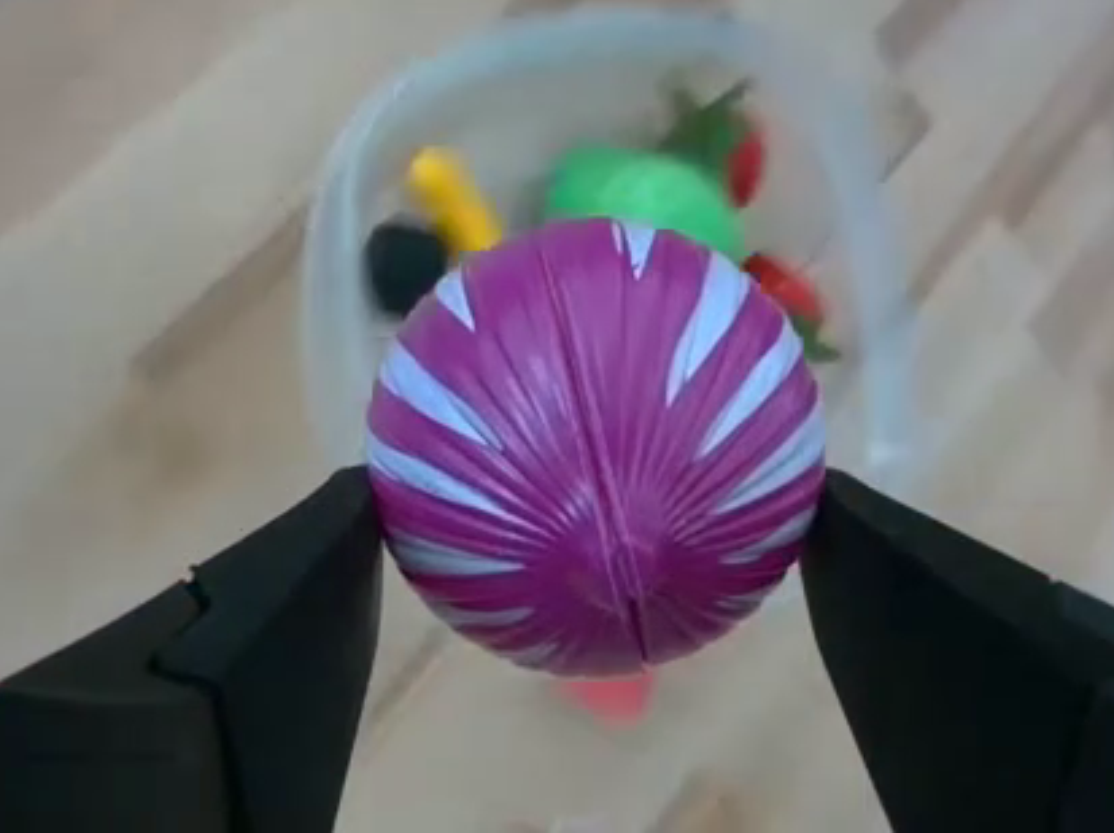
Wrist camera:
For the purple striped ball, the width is 0.053 m.
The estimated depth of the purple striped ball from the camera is 0.095 m.
